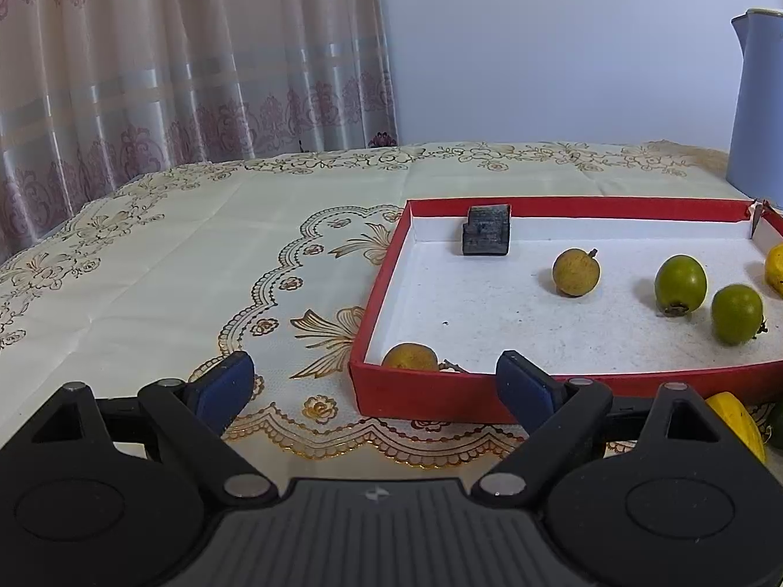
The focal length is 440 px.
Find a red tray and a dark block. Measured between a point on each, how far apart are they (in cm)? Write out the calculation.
Red tray: pixel (566, 207), depth: about 31.5 cm
Dark block: pixel (486, 230), depth: about 29.6 cm
Offset in the image plane: about 7.4 cm
Depth offset = 31.5 - 29.6 = 1.9 cm
Total distance = sqrt(offset in the image plane^2 + depth offset^2) = sqrt(7.4^2 + 1.9^2) = 7.6 cm
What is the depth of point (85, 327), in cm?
27.7
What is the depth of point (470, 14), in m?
1.070
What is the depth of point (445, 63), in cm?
117.9
